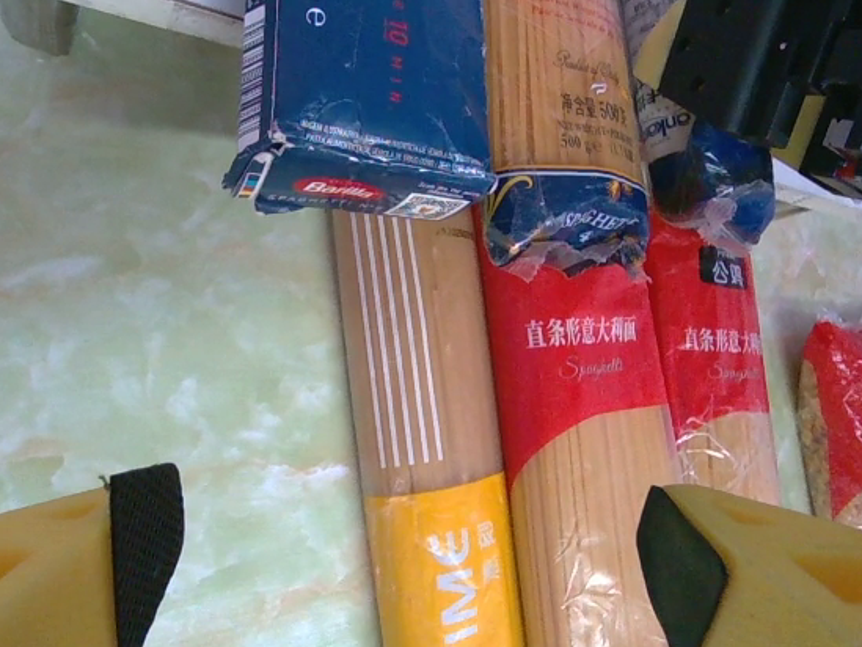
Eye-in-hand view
Which horizontal direction in the frame should the gripper slide to get away from the dark-blue pasta box near (363, 47)? right
Are the fingertips left or right of the brownish spaghetti pack from this viewpoint? left
Can you tell whether the yellow-orange bag near (426, 426) is farther from the camera or closer to it than the dark-blue pasta box near (363, 47)? farther
Direction in the image for moving the brownish spaghetti pack to the yellow-orange bag near (426, 426)? Answer up or down. down
Down or up in the picture: which way must the dark-blue pasta box near (363, 47) go to end up at the yellow-orange bag near (426, 426)? down
If the robot picked up the brownish spaghetti pack, would it need to carry it left or right to reach the yellow-orange bag near (426, 426)? left
